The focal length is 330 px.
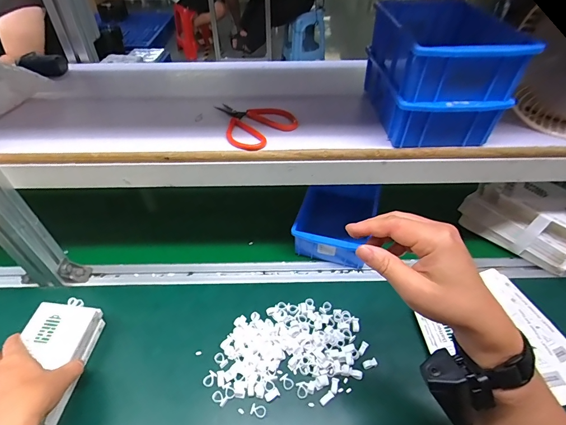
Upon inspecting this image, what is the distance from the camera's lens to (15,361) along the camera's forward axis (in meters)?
0.361

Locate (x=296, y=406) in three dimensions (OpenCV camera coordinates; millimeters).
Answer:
(17, 240, 414)

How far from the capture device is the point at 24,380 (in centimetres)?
34.3

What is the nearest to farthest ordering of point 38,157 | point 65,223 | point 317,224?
1. point 38,157
2. point 317,224
3. point 65,223

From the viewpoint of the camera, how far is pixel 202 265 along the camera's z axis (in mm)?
571

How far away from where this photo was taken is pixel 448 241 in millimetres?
263

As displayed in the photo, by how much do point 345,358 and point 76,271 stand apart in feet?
1.457

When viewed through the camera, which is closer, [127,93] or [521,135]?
[521,135]

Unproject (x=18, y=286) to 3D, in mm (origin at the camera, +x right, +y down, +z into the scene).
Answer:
(-425, 119, 536)

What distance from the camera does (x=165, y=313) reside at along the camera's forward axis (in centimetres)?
51.1

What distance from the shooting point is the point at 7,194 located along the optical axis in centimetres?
43.3

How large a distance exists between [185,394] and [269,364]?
11.3 cm

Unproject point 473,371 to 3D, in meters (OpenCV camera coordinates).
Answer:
(0.158, 0.131, 0.275)

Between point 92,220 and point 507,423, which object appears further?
point 92,220

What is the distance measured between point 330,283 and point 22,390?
396mm

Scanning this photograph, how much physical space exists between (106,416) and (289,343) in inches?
9.51

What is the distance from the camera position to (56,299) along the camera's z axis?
52.6 centimetres

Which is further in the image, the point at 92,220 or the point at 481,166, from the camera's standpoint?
the point at 92,220

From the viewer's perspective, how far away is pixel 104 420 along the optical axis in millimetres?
408

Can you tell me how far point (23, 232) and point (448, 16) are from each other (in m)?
0.662

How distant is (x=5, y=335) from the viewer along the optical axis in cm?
49.1

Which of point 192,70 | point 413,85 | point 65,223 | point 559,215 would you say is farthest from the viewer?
point 65,223

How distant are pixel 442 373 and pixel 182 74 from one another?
24.43 inches
